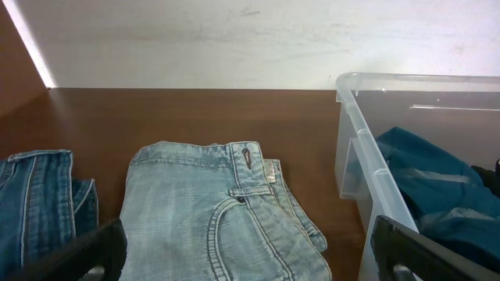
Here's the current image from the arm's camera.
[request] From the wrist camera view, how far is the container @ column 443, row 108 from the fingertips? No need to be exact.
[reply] The distance separating the container from the fingertips is 340 millimetres.
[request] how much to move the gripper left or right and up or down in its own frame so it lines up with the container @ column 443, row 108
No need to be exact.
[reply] To line the gripper up with the container @ column 443, row 108 in its own frame, it should move 245 millimetres right and 30 millimetres down.
